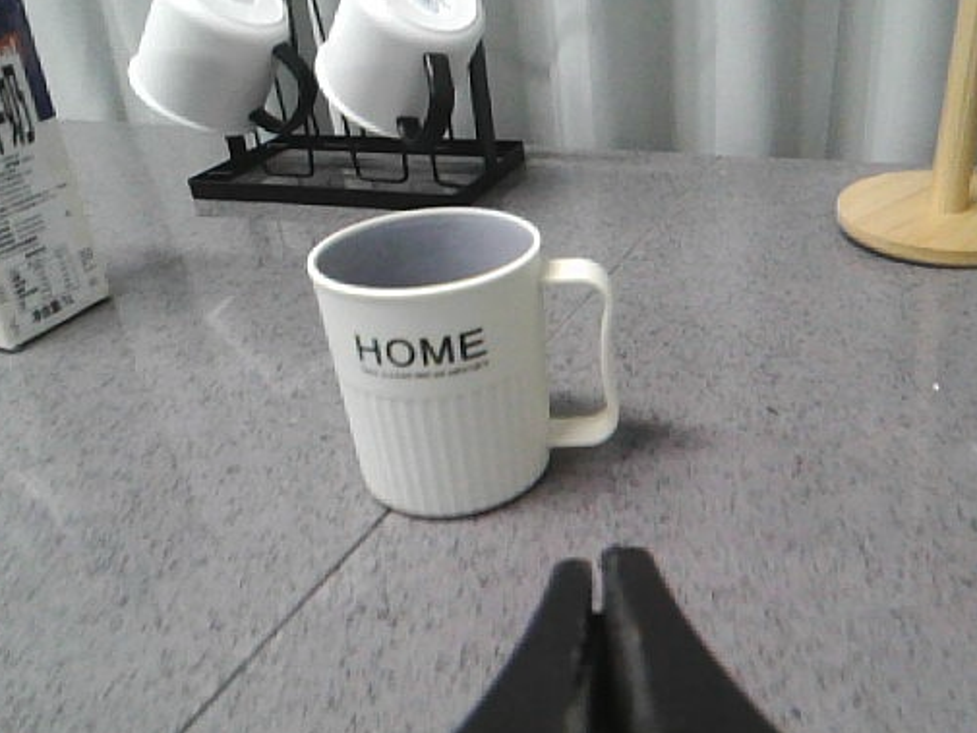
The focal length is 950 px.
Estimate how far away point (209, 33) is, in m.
0.616
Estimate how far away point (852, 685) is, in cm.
28.0
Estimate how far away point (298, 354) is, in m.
0.488
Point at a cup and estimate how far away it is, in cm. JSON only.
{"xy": [430, 300], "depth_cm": 30.9}
